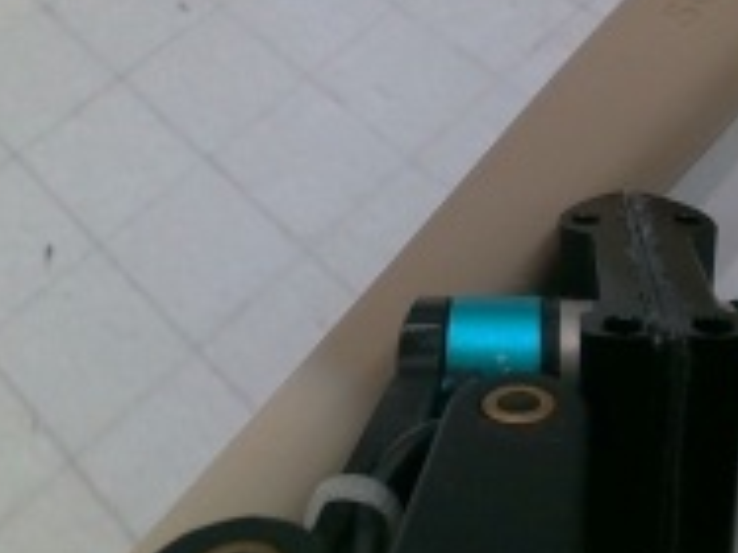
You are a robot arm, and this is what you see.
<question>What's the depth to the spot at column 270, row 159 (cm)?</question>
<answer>13.3 centimeters</answer>
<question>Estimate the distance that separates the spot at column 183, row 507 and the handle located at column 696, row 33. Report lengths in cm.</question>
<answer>7.7 centimeters</answer>
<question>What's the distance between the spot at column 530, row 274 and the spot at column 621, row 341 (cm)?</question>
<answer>2.3 centimeters</answer>
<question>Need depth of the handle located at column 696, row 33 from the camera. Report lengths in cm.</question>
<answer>9.7 centimeters</answer>
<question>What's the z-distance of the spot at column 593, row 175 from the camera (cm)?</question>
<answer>9.2 centimeters</answer>
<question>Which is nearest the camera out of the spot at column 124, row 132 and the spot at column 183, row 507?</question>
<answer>the spot at column 183, row 507</answer>
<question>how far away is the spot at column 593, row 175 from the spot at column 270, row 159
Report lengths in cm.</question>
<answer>5.7 centimeters</answer>
